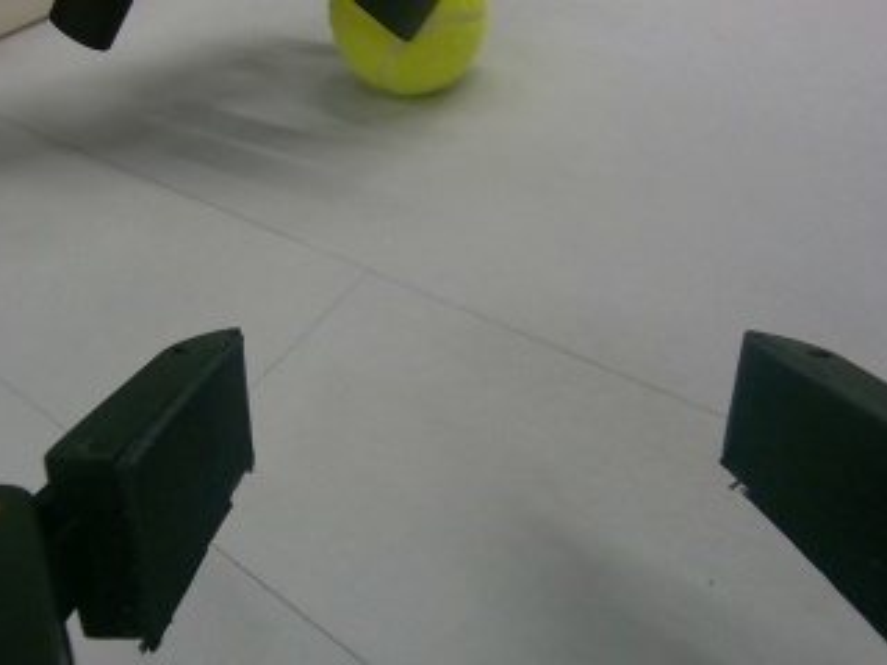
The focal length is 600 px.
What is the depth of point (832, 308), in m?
0.17
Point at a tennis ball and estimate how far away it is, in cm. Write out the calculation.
Position in the image: (417, 65)
Endpoints: (339, 47), (478, 47)
Size in pixels = 478 - 339 = 139 px
Physical size: about 5.7 cm
Distance = focal length * physical size / size in pixels = 600 * 5.7 / 139 = 24.6 cm
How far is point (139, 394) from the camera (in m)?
0.08
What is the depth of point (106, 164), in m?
0.26
